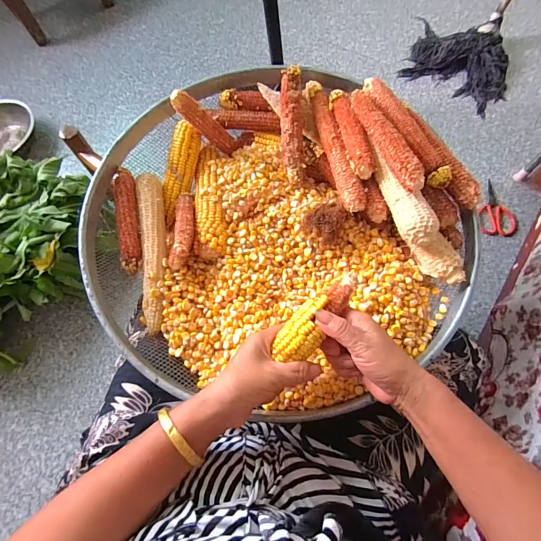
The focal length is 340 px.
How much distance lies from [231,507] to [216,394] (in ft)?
0.31

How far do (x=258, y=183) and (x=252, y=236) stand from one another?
0.274 feet

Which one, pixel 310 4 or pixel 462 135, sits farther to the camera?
pixel 310 4

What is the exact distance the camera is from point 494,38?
1.05 metres

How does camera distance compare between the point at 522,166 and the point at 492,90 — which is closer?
the point at 522,166

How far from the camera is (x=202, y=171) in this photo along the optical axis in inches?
20.19

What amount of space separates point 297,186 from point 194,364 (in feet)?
0.93

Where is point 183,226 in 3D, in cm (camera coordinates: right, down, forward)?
(-11.9, -6.0, 46.1)

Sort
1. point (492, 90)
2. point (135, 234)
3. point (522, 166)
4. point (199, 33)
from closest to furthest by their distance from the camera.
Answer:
point (135, 234) → point (522, 166) → point (492, 90) → point (199, 33)

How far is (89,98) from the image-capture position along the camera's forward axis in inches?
45.33

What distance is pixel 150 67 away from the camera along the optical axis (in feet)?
3.90

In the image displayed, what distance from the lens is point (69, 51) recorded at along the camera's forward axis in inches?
48.34

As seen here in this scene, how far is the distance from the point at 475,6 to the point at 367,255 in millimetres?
1300

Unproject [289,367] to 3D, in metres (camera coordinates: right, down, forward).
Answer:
(0.019, 0.094, 0.325)

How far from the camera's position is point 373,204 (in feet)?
1.46

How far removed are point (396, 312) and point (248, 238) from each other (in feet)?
0.72

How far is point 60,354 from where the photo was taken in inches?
32.61

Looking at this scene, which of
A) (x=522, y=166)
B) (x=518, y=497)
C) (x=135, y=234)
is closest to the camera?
(x=518, y=497)

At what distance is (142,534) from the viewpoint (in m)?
0.27

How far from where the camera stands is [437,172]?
414 mm

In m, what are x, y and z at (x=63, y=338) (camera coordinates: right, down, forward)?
(-0.516, 0.169, 0.840)

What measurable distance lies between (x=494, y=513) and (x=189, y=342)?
1.098ft

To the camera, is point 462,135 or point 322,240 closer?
point 322,240
